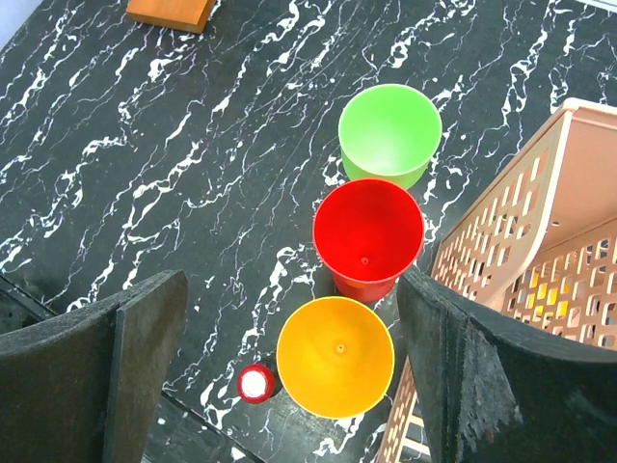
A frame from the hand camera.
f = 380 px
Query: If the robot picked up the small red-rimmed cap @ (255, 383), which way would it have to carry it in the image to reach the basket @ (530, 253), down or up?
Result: up
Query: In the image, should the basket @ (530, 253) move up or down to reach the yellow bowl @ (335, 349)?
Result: down
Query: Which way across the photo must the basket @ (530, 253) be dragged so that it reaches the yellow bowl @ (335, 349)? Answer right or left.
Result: left
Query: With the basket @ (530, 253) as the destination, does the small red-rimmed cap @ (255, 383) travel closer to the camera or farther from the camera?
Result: closer
